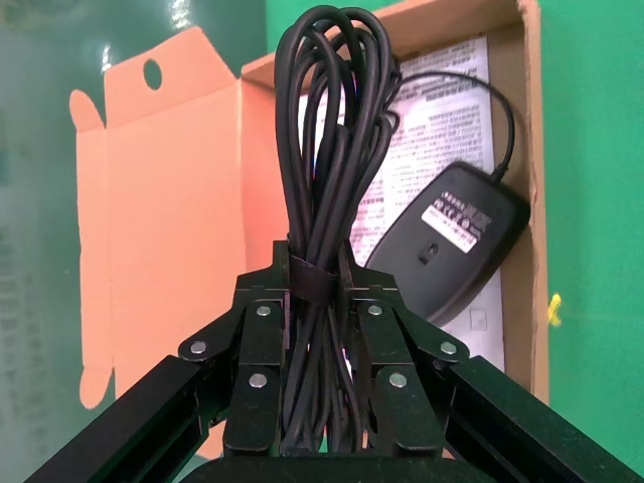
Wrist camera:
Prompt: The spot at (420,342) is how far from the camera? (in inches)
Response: roughly 4.4 in

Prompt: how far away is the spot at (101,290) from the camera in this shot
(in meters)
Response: roughly 0.434 m

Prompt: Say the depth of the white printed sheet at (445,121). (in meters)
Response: roughly 0.254 m

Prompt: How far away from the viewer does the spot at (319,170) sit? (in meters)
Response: roughly 0.152 m

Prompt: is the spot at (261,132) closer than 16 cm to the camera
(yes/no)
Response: no

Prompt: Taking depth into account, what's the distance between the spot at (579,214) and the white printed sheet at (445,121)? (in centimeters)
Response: roughly 8.4 cm

